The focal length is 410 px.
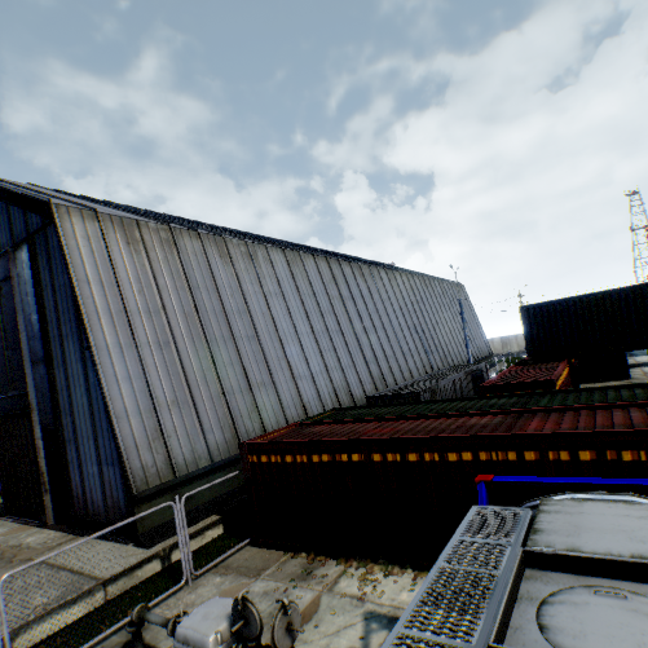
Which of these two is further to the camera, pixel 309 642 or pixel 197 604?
pixel 197 604

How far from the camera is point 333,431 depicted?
463 inches

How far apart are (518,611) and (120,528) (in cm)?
1321

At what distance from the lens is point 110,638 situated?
8.42m

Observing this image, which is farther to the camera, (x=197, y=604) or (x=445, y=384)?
(x=445, y=384)

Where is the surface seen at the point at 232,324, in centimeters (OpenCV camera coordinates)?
(-391, 5, 1790)

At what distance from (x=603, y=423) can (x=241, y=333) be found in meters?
13.8

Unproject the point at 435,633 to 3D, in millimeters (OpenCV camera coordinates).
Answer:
(802, 2225, 2832)

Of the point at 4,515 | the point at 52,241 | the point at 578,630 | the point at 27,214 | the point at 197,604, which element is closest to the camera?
the point at 578,630

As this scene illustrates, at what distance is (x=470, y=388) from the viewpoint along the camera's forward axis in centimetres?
2301

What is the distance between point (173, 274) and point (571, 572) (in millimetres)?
15870

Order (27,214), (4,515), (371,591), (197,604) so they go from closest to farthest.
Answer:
(371,591) → (197,604) → (27,214) → (4,515)

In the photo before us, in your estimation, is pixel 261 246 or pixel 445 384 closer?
pixel 445 384

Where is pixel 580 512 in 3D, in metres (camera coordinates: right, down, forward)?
(2.75, 2.03, 4.24)

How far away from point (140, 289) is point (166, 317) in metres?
1.31

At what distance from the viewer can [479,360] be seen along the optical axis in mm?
45508

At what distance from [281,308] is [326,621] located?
15.0 meters

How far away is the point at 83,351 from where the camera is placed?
45.3 feet

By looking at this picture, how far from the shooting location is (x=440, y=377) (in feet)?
74.6

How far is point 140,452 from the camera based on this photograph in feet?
41.3

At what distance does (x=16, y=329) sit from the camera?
53.0ft

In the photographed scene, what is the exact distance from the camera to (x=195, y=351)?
1581 cm

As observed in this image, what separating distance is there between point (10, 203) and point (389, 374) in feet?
69.5
